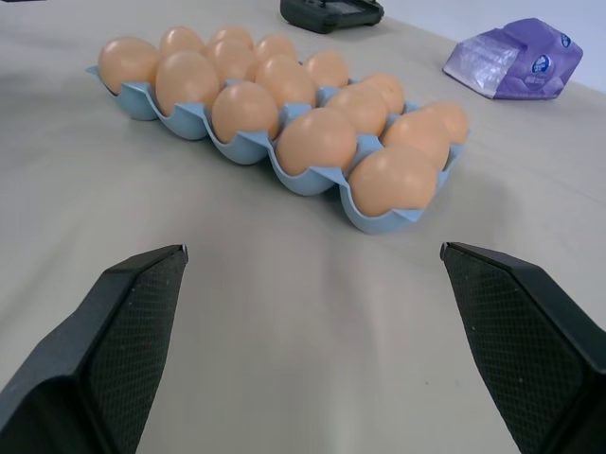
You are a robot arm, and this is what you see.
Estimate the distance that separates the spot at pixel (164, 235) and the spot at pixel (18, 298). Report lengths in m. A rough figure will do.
0.07
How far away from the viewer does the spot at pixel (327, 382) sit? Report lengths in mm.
146
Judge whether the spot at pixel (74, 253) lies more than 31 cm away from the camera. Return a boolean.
false
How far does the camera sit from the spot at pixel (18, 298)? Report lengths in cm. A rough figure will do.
16
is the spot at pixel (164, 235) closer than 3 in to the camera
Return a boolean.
false
